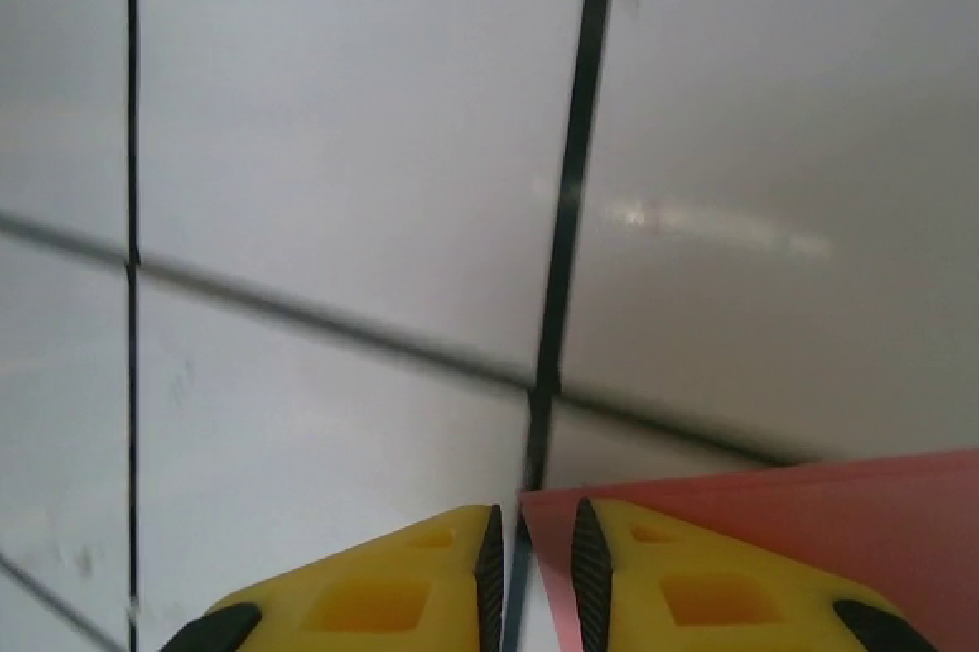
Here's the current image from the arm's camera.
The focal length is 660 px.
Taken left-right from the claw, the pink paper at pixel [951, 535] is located 4.5 cm right.
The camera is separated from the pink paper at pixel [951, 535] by 7.3 cm.
